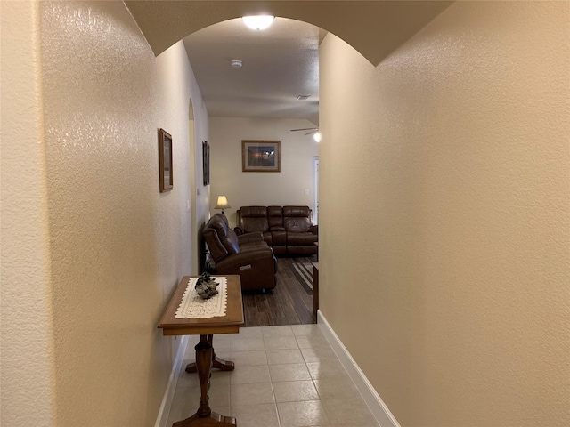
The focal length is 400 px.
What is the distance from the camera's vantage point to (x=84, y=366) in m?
1.06

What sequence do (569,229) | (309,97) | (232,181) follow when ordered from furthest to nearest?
1. (232,181)
2. (309,97)
3. (569,229)

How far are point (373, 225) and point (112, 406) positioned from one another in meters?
1.63

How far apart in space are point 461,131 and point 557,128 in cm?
43

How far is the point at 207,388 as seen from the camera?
233 cm

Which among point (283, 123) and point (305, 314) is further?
point (283, 123)

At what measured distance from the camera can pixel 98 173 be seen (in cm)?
121

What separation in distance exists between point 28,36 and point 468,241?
1406mm

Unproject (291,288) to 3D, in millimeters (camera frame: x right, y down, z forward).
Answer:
(90, 1014, 5422)

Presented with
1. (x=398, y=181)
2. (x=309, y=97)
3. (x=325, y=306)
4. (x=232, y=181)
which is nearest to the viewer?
(x=398, y=181)

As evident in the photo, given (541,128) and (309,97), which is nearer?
(541,128)

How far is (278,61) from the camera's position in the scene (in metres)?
4.20

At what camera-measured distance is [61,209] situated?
94 cm

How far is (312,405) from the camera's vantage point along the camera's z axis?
2.58 metres

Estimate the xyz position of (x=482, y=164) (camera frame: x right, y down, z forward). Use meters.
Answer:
(0.66, -0.16, 1.34)

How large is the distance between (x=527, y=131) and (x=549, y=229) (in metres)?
0.29

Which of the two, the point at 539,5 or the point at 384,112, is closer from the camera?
the point at 539,5

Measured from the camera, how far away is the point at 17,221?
0.85 metres

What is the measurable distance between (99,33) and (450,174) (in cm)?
131

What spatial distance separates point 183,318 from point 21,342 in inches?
51.5

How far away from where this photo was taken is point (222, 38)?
3496 mm

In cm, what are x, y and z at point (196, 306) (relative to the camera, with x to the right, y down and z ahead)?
(-52, 55, 236)

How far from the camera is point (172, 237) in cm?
284
